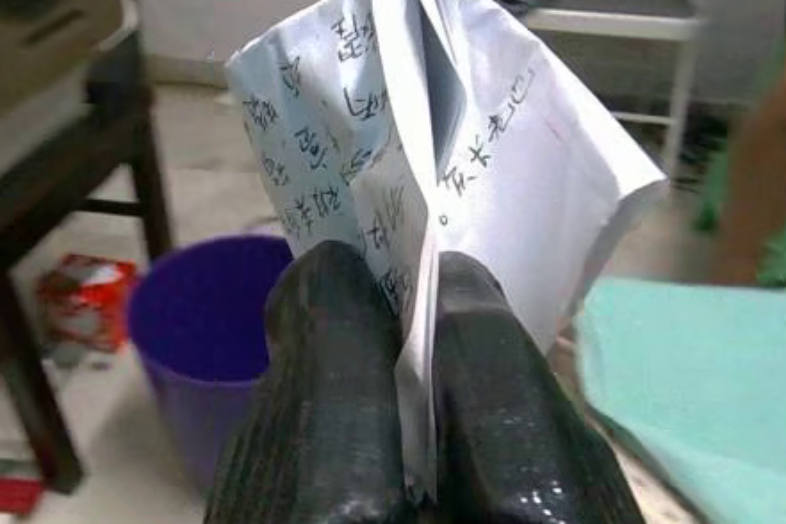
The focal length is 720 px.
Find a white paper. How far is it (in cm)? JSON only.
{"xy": [417, 129], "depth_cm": 8.7}
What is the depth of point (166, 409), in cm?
81.6
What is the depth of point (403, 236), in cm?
8.4
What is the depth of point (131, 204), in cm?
109.7
